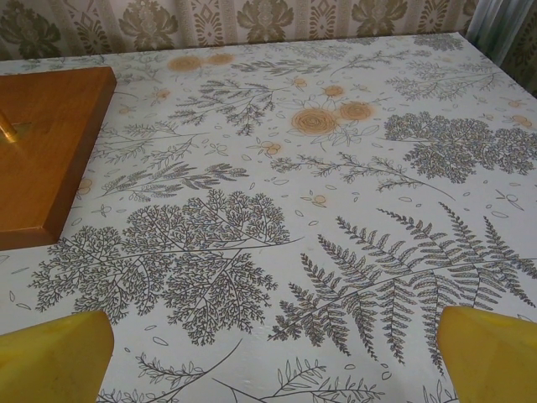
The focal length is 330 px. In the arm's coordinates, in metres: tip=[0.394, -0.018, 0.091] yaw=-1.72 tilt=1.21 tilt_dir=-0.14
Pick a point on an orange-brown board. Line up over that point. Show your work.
Orange-brown board: at (62, 104)
Where the gripper would land: (279, 397)
Error right in the image: about -0.187 m
Error up in the image: about 0.226 m
Image right, in the arm's axes = (cos(yaw), sin(yaw)) = (cos(-1.72), sin(-1.72)) = (-0.149, -0.989)
Image up, in the arm's axes = (-sin(yaw), cos(yaw)) = (0.989, -0.149)
Move = error right * image right + error up * image up = -0.187 * (-0.149, -0.989) + 0.226 * (0.989, -0.149) = (0.251, 0.151) m
New position = tip + move = (0.394, -0.018) + (0.251, 0.151) = (0.645, 0.133) m
Length of the move = sqrt(0.251^2 + 0.151^2) = 0.293 m
Lined up already (within 0.02 m)? 0.293 >= 0.02, so no
